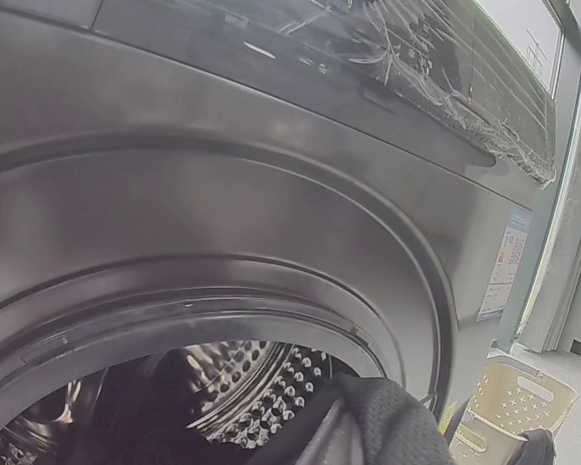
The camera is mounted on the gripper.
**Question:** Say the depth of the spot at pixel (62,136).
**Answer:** 4.2in, roughly.

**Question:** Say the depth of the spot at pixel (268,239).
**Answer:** 6.4in, roughly.

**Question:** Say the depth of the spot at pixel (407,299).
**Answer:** 9.0in, roughly.

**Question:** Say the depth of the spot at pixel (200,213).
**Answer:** 5.6in, roughly.

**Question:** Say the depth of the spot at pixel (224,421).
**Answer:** 20.7in, roughly.

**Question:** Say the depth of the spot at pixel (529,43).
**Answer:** 50.2in, roughly.

